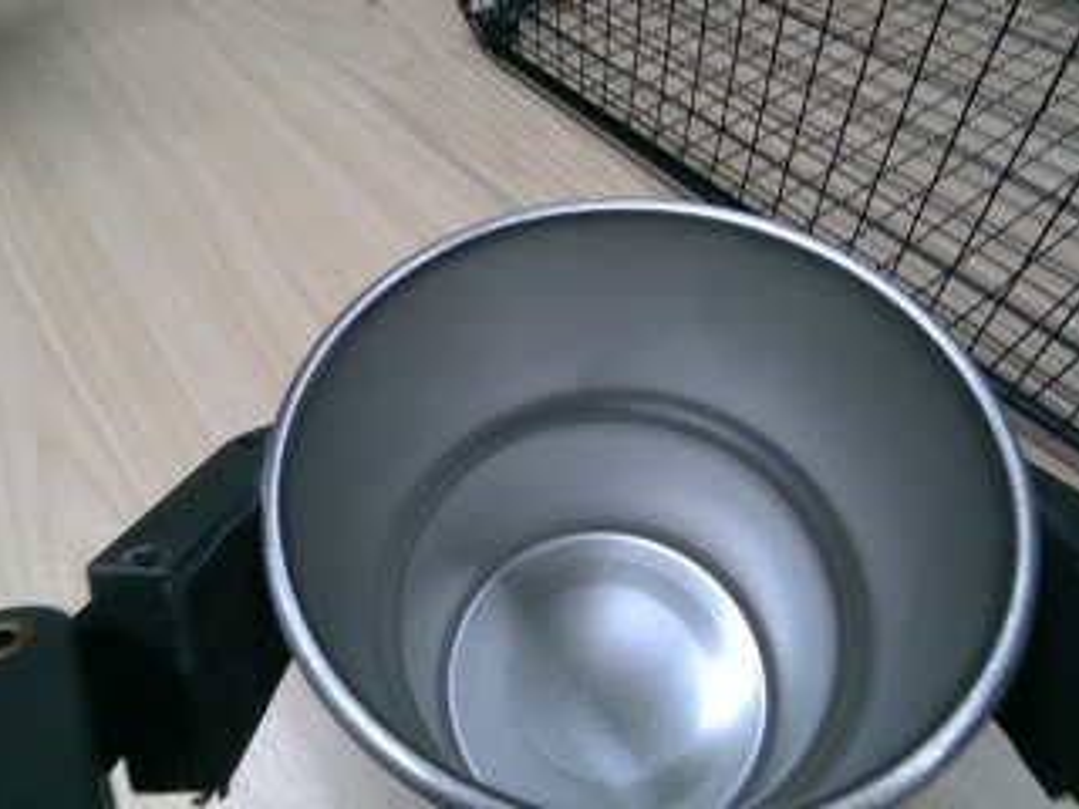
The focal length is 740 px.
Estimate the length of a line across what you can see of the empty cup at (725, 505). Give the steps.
True size ≈ 6.7 cm
Endpoints: (268, 505), (1033, 505)
Size in pixels = 1033 − 268 = 765 px
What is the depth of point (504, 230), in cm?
8.6
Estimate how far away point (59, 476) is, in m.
0.191
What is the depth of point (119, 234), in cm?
25.1
